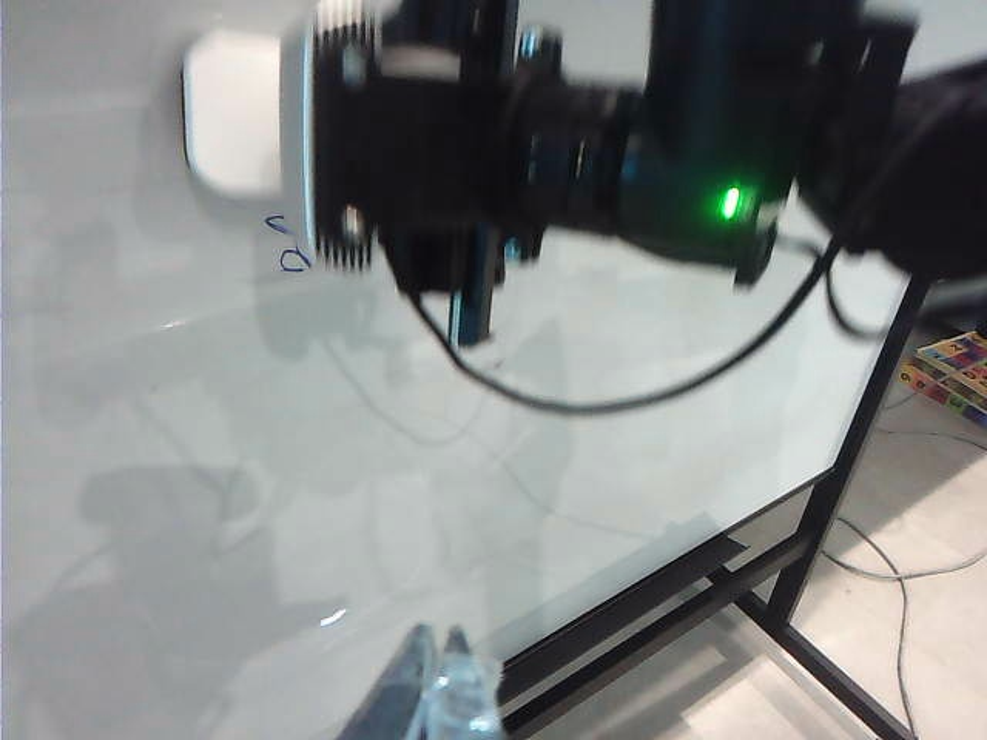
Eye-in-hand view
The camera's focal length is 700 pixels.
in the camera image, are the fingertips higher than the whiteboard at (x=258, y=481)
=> no
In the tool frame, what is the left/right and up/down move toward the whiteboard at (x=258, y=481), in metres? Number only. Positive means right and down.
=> [-0.146, 0.189]
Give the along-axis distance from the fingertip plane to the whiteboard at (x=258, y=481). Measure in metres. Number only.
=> 0.279
